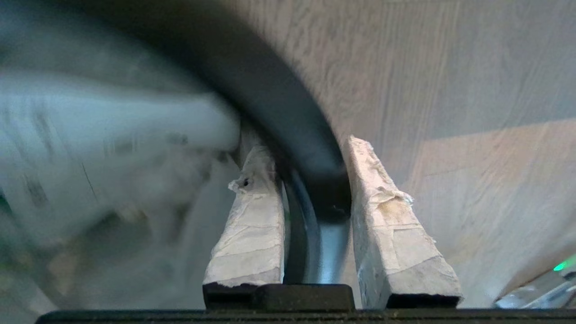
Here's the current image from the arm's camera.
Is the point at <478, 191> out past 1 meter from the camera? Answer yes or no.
no
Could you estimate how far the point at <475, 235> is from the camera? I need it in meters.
0.705 meters or so.
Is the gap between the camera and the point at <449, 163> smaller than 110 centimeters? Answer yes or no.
yes
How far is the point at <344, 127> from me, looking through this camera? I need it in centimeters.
Estimated at 46.3 centimeters.
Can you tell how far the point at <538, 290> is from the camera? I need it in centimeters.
Somewhere near 84.9 centimeters.
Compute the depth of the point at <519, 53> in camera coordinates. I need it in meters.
0.474 meters from the camera.
